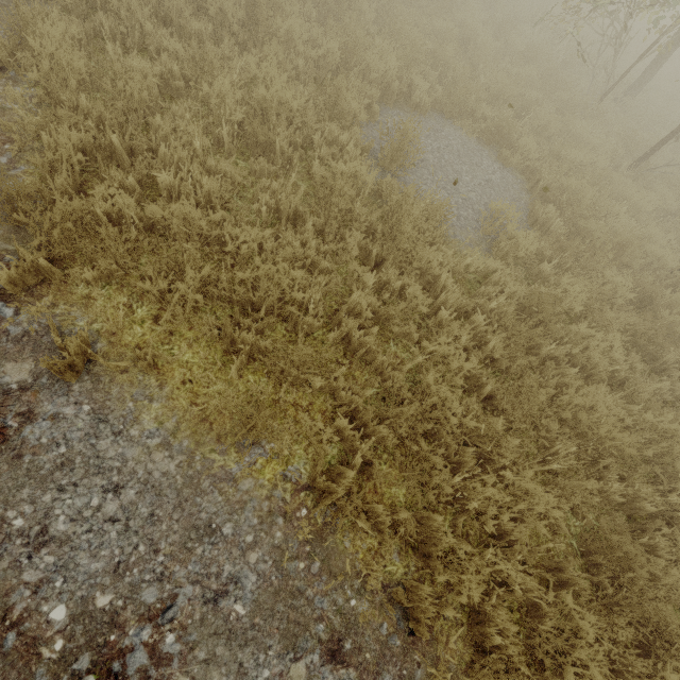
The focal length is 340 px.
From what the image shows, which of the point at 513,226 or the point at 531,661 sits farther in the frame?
the point at 513,226

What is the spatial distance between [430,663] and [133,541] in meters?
2.32

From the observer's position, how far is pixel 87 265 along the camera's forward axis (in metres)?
2.97

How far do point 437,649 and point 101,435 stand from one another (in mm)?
2971

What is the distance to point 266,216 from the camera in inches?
148

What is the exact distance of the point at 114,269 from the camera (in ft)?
9.52

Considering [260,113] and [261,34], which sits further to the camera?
[261,34]

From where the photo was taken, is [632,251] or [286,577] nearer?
[286,577]

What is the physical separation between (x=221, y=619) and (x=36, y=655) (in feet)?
3.20

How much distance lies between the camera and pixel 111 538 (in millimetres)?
2225

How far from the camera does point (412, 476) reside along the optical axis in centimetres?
297

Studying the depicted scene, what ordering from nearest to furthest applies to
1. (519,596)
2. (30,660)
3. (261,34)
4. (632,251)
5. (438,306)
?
1. (30,660)
2. (519,596)
3. (438,306)
4. (261,34)
5. (632,251)

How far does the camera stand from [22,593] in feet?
6.50

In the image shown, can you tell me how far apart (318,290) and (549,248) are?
4185mm

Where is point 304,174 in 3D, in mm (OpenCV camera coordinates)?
(-478, -2219, 4566)

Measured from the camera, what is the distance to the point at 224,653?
2.16 metres

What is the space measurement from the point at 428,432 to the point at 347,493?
3.41 feet

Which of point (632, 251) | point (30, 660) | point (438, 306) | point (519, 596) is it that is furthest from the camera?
point (632, 251)

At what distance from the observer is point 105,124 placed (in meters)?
3.54

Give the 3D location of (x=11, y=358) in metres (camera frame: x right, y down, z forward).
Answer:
(-2.40, 0.14, 2.48)

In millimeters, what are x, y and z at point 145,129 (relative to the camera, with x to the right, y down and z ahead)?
(-2268, -2453, 3955)

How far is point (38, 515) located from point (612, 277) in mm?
7108

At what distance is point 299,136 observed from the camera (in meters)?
4.51
